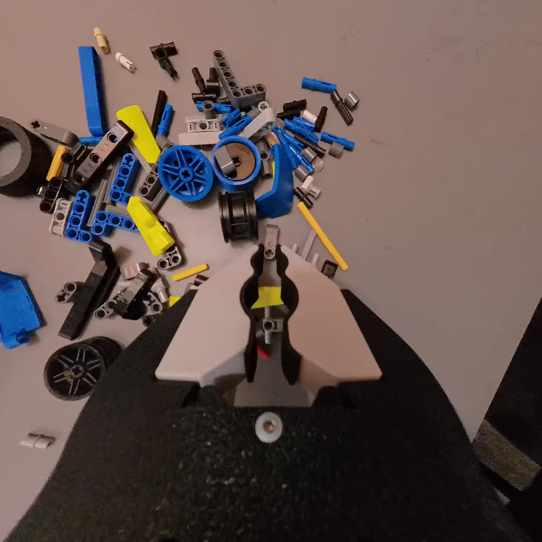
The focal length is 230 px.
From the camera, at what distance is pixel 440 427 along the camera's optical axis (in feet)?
0.176

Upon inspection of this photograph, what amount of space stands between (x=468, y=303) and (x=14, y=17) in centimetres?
36.0

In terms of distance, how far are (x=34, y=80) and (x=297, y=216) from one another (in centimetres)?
18.9

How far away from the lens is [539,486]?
0.212 metres

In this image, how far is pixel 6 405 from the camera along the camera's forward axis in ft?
0.461

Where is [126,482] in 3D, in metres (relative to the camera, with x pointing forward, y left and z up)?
(0.042, 0.027, -0.039)

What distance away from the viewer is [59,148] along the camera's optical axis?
141mm

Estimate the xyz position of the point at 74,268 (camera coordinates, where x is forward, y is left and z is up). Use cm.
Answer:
(14.5, 12.6, 0.2)

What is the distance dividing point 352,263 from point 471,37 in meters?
0.194

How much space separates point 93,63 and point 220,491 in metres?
0.221

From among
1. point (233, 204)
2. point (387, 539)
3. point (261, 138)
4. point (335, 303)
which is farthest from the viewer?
point (261, 138)

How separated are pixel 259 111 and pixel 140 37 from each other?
9.4cm

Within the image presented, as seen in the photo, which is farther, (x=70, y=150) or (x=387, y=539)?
(x=70, y=150)

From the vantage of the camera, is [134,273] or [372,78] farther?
[372,78]

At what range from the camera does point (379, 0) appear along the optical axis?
0.165 m

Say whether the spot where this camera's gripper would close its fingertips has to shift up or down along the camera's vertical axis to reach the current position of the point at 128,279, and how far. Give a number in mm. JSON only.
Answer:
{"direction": "down", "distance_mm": 20}

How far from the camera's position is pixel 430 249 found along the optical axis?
166 millimetres

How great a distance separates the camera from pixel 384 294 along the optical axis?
0.163 m

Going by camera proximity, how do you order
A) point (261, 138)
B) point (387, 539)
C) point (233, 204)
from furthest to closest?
point (261, 138) → point (233, 204) → point (387, 539)

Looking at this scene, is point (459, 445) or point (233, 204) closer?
point (459, 445)

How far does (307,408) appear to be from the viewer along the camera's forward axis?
0.053 metres

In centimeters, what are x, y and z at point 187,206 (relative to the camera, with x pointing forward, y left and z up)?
(15.2, 5.6, 4.3)

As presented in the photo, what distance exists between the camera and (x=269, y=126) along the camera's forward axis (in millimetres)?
139

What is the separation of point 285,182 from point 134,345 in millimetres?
118

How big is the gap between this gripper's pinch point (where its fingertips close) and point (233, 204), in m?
0.040

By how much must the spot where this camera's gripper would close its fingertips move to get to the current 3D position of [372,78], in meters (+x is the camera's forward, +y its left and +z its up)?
(0.012, -0.073, 0.124)

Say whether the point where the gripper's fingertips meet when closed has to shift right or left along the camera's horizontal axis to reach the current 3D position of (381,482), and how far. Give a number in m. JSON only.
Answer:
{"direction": "right", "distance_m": 0.021}
